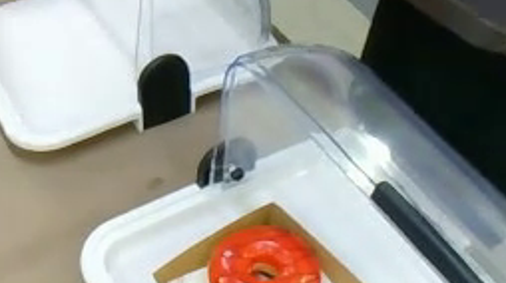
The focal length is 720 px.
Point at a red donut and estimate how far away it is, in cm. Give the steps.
Location: (263, 270)
Edges: (210, 279), (319, 279)
Span in the image = 319 - 210 = 109 px
Real span ≈ 8.6 cm
Depth = focal length · real span / span in the image = 720 · 8.6 / 109 = 56.8 cm
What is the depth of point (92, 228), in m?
0.605
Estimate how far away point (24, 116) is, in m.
0.662
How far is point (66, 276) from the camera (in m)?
0.571
